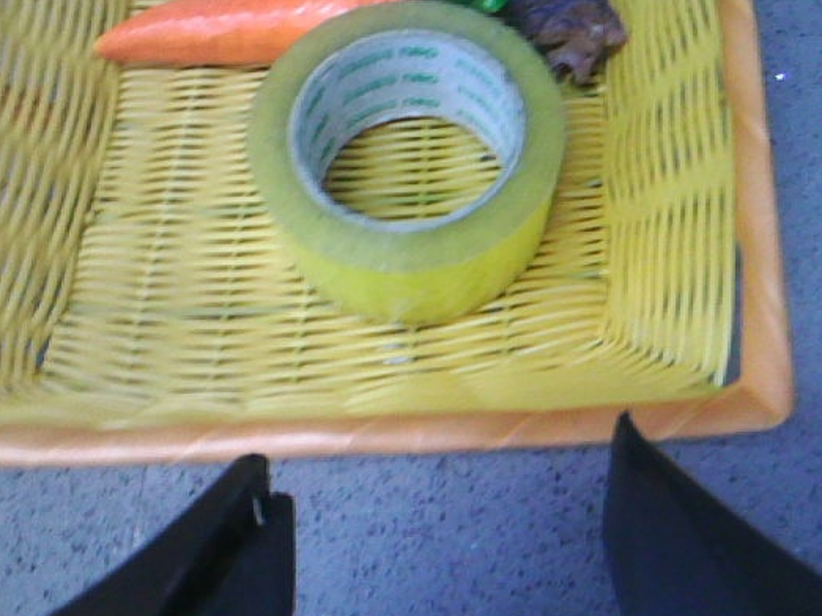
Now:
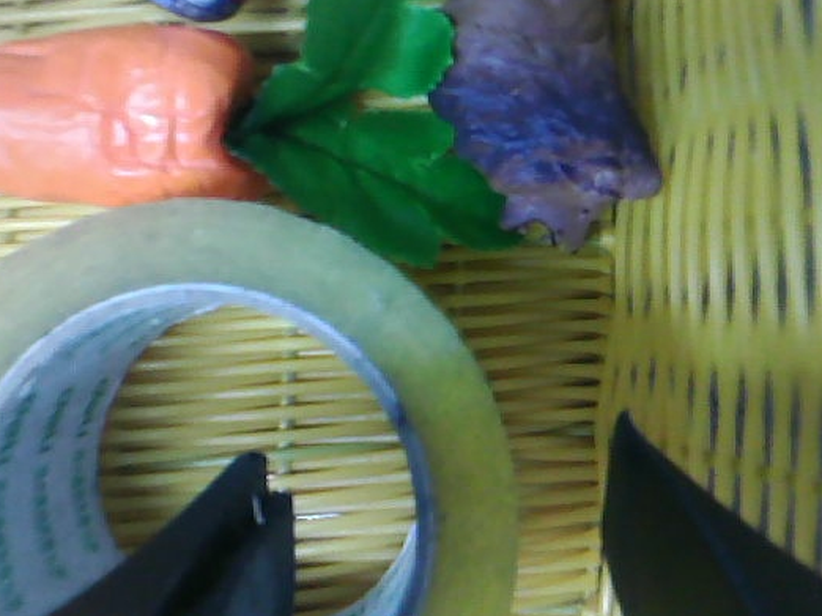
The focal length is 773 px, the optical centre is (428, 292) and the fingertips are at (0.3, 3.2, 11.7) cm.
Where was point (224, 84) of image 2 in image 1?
out of view
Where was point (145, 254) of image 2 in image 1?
[387, 18]
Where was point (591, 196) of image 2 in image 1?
[591, 44]
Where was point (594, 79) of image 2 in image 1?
out of view
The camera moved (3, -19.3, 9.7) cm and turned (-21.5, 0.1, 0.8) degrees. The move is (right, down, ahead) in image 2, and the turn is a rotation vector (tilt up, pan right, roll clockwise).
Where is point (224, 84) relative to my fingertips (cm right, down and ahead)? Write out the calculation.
In image 1: out of view, so can't triangulate
Estimated depth ~ 15.4 cm
Right of the camera = (x - centre x) * depth / focal length = (224 - 428) * 15.4 / 773 = -4.1 cm
Down from the camera = (y - centre y) * depth / focal length = (84 - 292) * 15.4 / 773 = -4.1 cm
Offset = (right, down, depth) - fingertips = (-4.1, -4.1, 15.4) - (0.3, 3.2, 11.7) = (-4.4, -7.3, 3.7) cm
If I closed now, would that point be between the fingertips? no
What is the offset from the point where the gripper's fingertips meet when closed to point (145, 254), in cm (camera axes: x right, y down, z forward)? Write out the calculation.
In image 1: (387, 18)
Lens distortion: small
With the camera's turn undone = (387, 18) rotated by (21.5, -0.1, -0.8) degrees = (368, -380)
Shift in y = -380 - 254 = -634 px
Pixels from centre = -380 - 292 = -672 px
Depth = (focal length * move down - pixels from centre * move ahead) / shift = (773 * (-19.3) - (-672) * 9.7) / (-634) = (-14918.9 - (-6518.4)) / (-634) = -8400.5 / (-634) = 13.2 cm
Right of the camera = (x - centre x) * depth / focal length = (145 - 428) * 13.2 / 773 = -4.8 cm
Down from the camera = (y - centre y) * depth / focal length = (254 - 292) * 13.2 / 773 = -0.6 cm
Offset = (right, down, depth) - fingertips = (-4.8, -0.6, 13.2) - (0.3, 3.2, 11.7) = (-5.1, -3.8, 1.5) cm
If I closed now, would that point be between the fingertips? no
